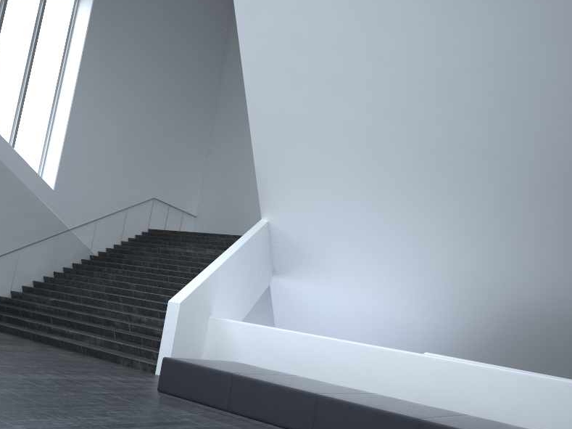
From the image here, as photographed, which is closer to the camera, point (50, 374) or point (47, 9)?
point (50, 374)

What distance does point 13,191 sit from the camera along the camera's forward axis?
16.0 metres

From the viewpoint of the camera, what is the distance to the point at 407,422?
6.16 meters

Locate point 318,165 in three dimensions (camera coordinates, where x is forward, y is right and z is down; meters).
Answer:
(14.00, 0.70, -1.07)

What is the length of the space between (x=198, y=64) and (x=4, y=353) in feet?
53.9

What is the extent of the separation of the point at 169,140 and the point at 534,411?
55.1ft

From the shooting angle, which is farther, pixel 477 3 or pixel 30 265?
pixel 30 265

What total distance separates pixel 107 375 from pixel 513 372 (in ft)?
19.7

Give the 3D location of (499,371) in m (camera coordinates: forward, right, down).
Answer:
(9.46, 3.09, 2.28)

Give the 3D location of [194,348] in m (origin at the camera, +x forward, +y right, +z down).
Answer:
(12.06, -1.73, 2.54)

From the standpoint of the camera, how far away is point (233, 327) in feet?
40.6

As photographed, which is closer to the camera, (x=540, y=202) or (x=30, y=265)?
(x=540, y=202)

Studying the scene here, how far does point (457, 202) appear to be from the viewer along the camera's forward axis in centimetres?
1201

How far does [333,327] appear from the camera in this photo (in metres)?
18.1

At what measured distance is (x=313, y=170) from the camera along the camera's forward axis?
1424 cm

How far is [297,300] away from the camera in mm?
18506

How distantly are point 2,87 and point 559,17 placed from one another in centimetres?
1316

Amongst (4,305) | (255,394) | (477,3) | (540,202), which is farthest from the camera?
(4,305)

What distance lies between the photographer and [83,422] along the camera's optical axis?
608 centimetres

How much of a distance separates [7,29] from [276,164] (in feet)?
25.6

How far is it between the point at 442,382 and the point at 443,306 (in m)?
4.54

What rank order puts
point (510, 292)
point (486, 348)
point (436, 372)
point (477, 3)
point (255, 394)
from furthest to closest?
1. point (486, 348)
2. point (510, 292)
3. point (436, 372)
4. point (477, 3)
5. point (255, 394)

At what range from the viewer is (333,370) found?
35.9 ft
